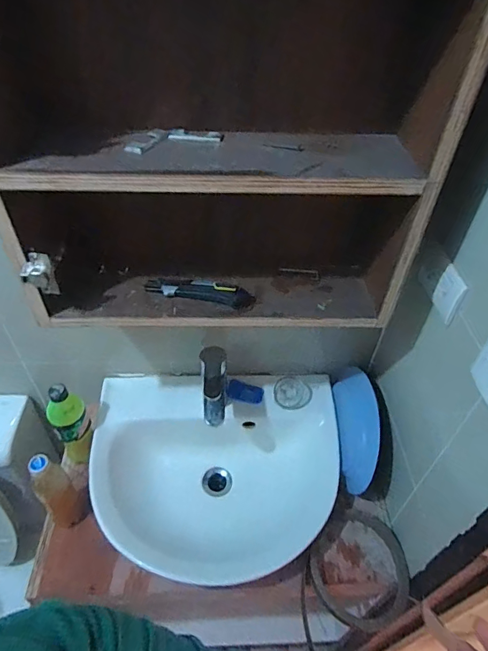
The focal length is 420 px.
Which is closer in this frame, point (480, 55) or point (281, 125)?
point (480, 55)

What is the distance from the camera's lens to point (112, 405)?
2.795 feet

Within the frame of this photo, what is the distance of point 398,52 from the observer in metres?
0.481

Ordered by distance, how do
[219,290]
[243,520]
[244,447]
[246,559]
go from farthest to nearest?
[244,447] > [243,520] > [246,559] > [219,290]

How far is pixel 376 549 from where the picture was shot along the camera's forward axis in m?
0.749

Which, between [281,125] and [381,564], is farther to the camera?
[381,564]

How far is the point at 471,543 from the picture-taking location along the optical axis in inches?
21.23

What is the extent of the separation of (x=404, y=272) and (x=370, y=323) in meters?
0.097

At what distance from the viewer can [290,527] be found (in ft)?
2.468

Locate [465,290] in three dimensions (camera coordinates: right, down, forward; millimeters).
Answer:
(291, -46, 552)

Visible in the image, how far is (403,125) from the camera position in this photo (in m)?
0.509

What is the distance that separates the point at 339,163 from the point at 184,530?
0.669 metres

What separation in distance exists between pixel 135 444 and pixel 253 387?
0.264 metres

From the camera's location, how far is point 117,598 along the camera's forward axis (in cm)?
70.5

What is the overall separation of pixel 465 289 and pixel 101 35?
1.722 ft

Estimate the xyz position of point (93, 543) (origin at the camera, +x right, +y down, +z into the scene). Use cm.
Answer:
(-26.7, 38.6, 74.6)

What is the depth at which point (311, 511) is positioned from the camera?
760 mm

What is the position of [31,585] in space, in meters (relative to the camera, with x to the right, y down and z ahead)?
(-0.361, 0.442, 0.716)

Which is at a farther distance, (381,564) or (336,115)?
(381,564)

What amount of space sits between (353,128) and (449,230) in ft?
0.628

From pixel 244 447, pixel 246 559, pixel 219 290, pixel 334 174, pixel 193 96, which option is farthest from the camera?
pixel 244 447

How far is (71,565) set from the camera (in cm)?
72.8

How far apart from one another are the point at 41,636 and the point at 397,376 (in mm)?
645
